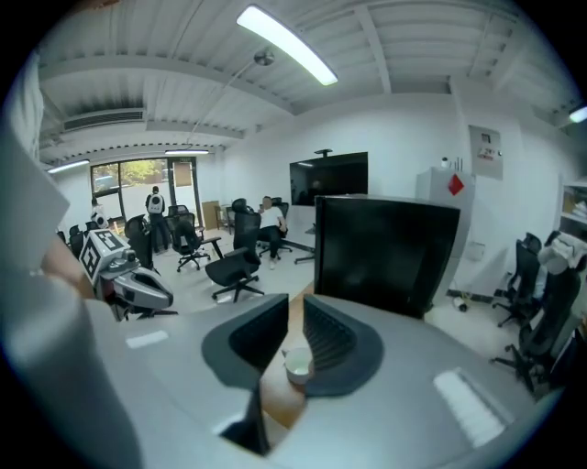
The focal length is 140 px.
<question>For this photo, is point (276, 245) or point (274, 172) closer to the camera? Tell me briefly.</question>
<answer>Point (276, 245) is closer.</answer>
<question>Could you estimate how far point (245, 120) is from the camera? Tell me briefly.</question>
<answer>Depth: 2.63 meters.</answer>
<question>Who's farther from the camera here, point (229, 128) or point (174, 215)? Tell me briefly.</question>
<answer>Probably point (229, 128).</answer>
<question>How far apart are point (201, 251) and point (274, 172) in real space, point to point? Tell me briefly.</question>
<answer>That's roughly 2.24 meters.</answer>
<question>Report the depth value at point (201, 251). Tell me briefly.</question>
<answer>It's roughly 2.40 meters from the lens.</answer>
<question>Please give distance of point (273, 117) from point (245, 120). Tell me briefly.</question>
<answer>Roughly 0.69 meters in a straight line.</answer>
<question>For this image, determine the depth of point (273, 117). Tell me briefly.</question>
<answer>Approximately 2.59 meters.</answer>
